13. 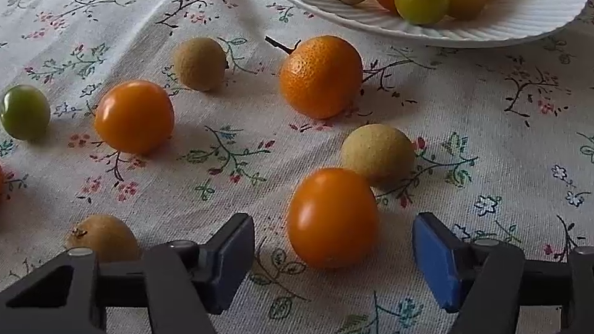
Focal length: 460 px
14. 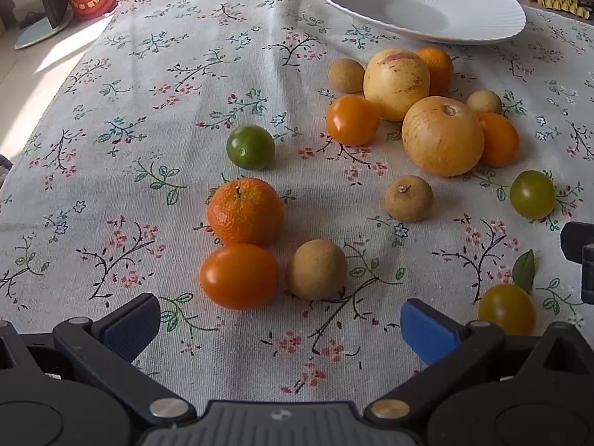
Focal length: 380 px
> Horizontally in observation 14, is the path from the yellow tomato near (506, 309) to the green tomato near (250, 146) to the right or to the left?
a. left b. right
a
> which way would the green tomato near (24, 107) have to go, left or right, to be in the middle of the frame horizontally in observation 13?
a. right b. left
a
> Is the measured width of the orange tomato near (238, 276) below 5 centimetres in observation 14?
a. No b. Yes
b
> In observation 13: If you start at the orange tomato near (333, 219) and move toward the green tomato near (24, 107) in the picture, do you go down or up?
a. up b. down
a
